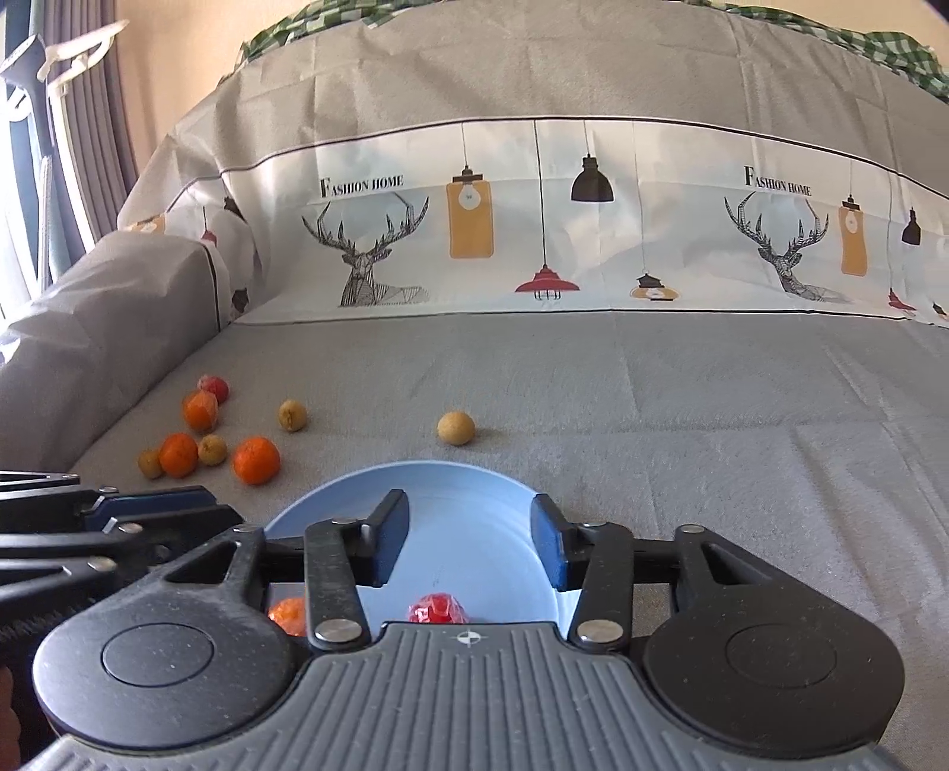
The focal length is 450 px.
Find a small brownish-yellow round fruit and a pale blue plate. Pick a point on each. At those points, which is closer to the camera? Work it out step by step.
Small brownish-yellow round fruit: pixel (456, 426), depth ≈ 33.3 cm
Pale blue plate: pixel (469, 547), depth ≈ 25.7 cm
Comparison: 25.7 < 33.3
Closer to the camera: pale blue plate
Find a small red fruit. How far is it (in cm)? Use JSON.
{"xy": [212, 384], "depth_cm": 40.1}
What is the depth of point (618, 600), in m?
0.07
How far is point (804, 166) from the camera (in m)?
0.45
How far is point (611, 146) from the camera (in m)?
0.51
